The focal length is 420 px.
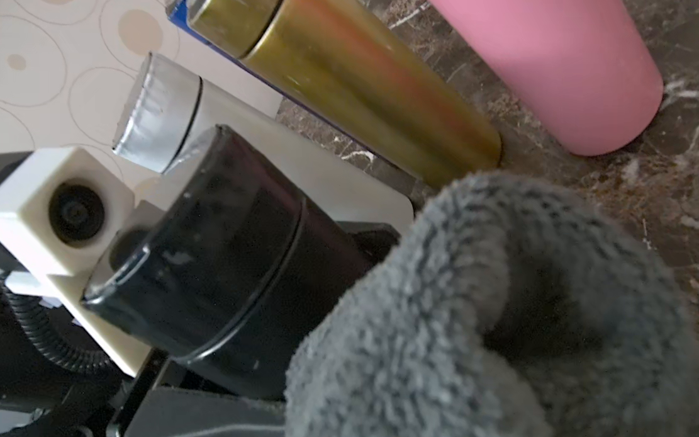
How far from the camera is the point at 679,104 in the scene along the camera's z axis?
0.758 ft

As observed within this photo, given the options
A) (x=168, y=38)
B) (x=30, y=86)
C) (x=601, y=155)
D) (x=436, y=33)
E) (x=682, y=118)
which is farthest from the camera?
(x=168, y=38)

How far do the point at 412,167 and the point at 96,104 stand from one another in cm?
55.1

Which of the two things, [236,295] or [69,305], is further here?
[69,305]

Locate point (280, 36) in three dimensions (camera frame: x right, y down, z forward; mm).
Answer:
(-33, -84, 222)

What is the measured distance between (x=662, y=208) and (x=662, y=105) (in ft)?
0.199

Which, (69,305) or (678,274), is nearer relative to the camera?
(69,305)

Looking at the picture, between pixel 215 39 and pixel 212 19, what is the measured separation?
0.014 m

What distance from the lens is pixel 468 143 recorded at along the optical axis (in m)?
0.298

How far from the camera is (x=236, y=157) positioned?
111mm

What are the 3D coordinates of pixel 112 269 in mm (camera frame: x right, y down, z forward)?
(-57, 12, 106)

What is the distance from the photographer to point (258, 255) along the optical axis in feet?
0.362

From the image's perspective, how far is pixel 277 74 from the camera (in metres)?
0.240

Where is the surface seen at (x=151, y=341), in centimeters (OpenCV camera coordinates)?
(-5.2, 3.1, 11.5)

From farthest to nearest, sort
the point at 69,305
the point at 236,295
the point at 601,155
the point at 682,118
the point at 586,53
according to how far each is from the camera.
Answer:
the point at 601,155 > the point at 682,118 > the point at 586,53 > the point at 69,305 > the point at 236,295

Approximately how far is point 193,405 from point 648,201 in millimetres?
245

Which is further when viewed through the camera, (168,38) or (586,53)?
(168,38)

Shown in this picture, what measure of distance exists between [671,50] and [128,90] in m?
0.679

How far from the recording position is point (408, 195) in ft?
1.275

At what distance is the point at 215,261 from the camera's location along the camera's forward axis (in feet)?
0.345

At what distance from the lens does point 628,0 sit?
0.920 ft

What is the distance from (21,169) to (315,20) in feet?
0.470

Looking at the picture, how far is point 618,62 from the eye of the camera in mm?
210
